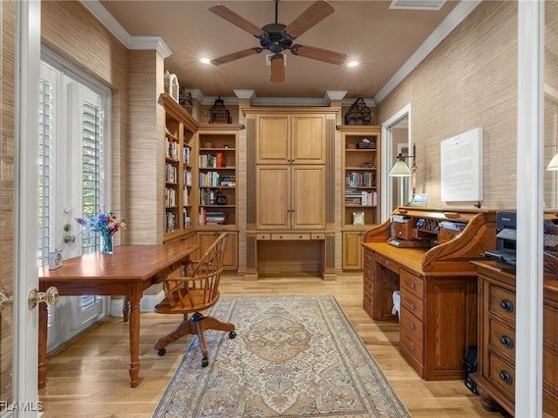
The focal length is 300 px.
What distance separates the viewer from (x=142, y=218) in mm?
3359

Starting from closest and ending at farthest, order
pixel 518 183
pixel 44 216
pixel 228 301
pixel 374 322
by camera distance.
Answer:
pixel 518 183 < pixel 44 216 < pixel 374 322 < pixel 228 301

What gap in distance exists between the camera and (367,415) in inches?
68.3

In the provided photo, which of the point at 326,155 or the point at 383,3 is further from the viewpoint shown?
the point at 326,155

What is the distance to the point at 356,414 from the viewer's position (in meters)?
1.75

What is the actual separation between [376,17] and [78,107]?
2877 millimetres

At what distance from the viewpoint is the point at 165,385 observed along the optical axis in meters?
2.08

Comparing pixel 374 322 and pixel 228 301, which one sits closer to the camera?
pixel 374 322

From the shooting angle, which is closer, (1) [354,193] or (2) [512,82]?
(2) [512,82]

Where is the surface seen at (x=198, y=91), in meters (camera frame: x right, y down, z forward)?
(-1.28, -1.89, 4.87)

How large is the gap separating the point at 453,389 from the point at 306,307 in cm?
175

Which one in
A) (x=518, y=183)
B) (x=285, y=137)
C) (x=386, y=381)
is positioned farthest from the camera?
(x=285, y=137)

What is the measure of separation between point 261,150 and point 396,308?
9.89 ft

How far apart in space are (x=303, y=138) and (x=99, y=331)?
3555 mm

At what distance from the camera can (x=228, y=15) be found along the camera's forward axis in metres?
2.26

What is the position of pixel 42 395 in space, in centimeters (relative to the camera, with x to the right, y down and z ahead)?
(-151, 120, 199)

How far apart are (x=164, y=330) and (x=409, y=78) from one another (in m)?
4.11

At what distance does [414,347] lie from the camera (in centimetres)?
221

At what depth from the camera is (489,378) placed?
1721 millimetres

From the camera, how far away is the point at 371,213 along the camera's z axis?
5224mm

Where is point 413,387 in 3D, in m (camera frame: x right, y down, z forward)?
(0.91, 1.20, 1.99)

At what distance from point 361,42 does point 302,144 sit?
5.64ft

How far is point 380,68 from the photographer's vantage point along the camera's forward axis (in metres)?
3.95
